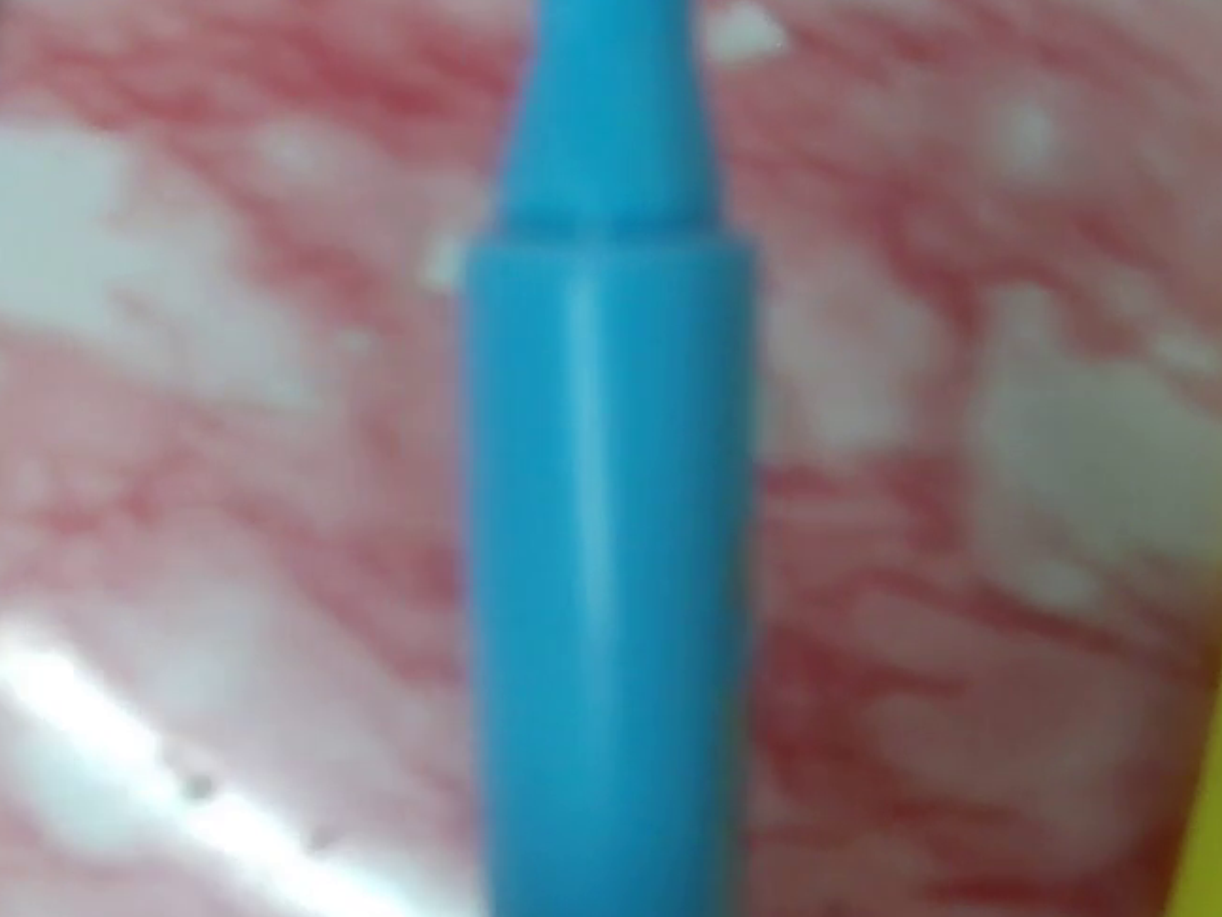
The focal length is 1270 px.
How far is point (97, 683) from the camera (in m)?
0.129
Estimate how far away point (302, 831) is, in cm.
12.6
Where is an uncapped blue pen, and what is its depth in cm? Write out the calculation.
Location: (604, 397)
Opposite edges: (470, 575), (745, 575)
Span in pixels = 745 - 470 = 275 px
Actual span ≈ 1.3 cm
Distance from the camera = focal length · actual span / span in pixels = 1270 · 1.3 / 275 = 6.0 cm
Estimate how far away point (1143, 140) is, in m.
0.116
